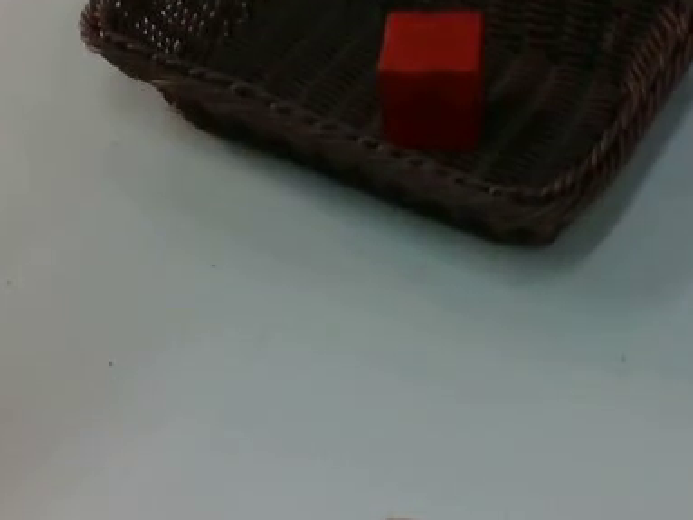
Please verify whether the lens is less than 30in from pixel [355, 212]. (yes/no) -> yes
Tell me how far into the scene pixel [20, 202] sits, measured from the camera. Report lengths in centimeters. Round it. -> 58cm
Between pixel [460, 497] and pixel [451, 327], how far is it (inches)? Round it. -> 4in
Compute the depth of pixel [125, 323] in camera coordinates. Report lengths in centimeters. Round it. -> 52cm
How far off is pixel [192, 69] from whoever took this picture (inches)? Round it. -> 21in
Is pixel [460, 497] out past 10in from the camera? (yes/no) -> yes
